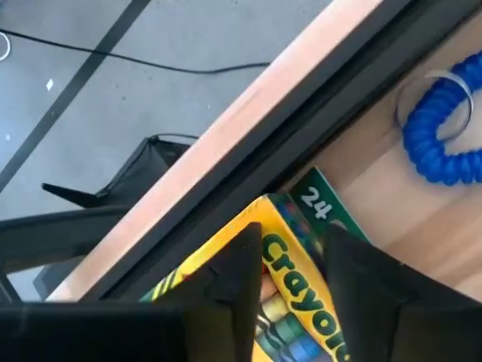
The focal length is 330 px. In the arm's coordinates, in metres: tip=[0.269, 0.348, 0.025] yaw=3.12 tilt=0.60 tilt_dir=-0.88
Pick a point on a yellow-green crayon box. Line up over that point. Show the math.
Yellow-green crayon box: pixel (295, 294)
Where the gripper would land: (294, 240)
Offset right in the picture: about 0.001 m
Offset up in the picture: about -0.017 m
Picture right, in the arm's axes = (cos(yaw), sin(yaw)) = (cos(3.12), sin(3.12)) = (-1.000, 0.022)
Picture up, in the arm's axes = (-sin(yaw), cos(yaw)) = (-0.022, -1.000)
Move = offset right * picture right + offset up * picture up = 0.001 * (-1.000, 0.022) + (-0.017) * (-0.022, -1.000) = (-0.001, 0.017) m
Goal = tip + move = (0.269, 0.348) + (-0.001, 0.017) = (0.268, 0.365) m
Distance to move = sqrt((-0.001)^2 + 0.017^2) = 0.017 m
Lined up to begin with (within 0.02 m)? 0.017 < 0.02, so yes
